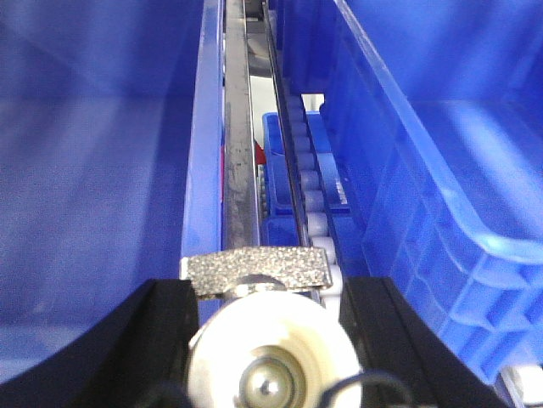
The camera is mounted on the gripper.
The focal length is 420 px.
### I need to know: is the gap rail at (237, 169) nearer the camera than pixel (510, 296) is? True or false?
False

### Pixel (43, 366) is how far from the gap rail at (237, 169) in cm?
34 cm

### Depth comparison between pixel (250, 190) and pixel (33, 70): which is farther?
Pixel (33, 70)

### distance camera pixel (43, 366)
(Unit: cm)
7 cm

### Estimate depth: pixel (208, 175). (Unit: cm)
23 cm

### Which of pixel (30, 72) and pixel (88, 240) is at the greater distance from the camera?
Pixel (30, 72)

